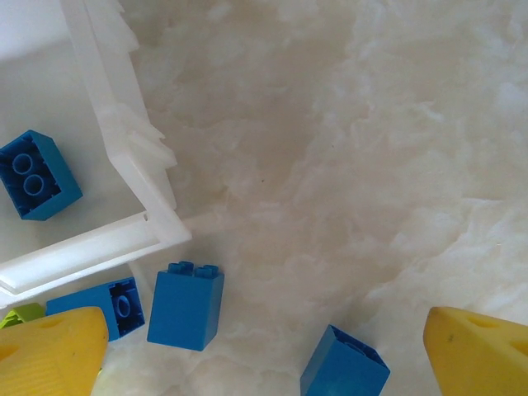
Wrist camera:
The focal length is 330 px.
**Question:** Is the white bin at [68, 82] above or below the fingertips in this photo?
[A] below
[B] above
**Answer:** [B]

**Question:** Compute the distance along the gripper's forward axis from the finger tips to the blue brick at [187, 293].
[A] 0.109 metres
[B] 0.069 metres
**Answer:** [B]

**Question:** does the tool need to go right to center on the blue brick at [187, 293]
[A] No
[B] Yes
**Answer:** [A]

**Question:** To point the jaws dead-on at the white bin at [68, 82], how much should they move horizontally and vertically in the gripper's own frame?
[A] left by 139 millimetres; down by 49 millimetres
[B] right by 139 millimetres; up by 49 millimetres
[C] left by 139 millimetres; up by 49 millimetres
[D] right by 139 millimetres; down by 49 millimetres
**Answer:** [C]

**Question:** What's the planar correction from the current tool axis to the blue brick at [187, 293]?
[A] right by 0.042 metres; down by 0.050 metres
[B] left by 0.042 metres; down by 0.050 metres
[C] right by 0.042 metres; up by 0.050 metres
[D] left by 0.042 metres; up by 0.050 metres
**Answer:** [B]

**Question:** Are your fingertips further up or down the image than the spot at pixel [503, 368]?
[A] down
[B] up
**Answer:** [B]

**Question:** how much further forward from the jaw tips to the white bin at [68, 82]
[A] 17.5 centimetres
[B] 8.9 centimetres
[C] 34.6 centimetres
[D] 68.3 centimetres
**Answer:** [A]

